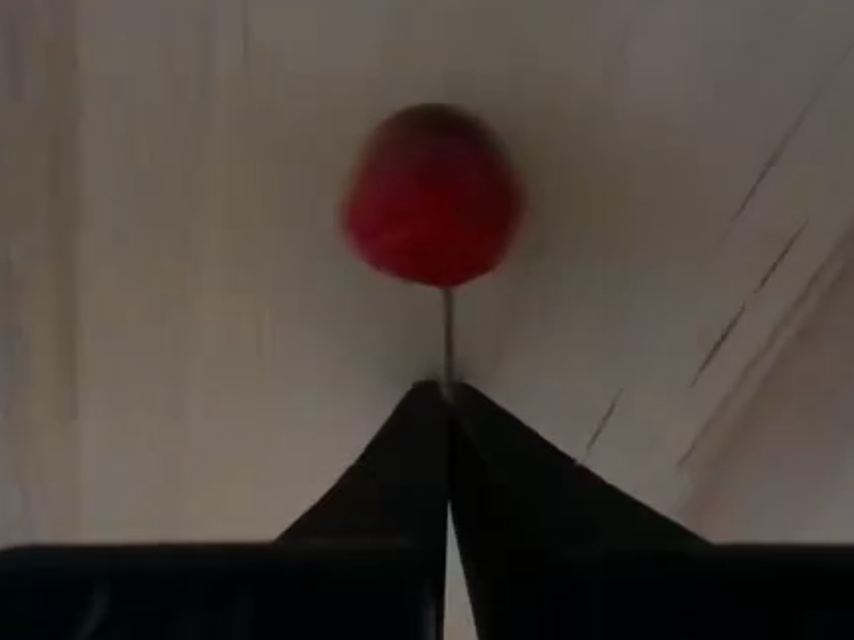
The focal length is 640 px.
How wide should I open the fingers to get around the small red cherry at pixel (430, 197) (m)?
approximately 0.023 meters

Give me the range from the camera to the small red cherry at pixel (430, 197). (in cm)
approximately 7.9 centimeters

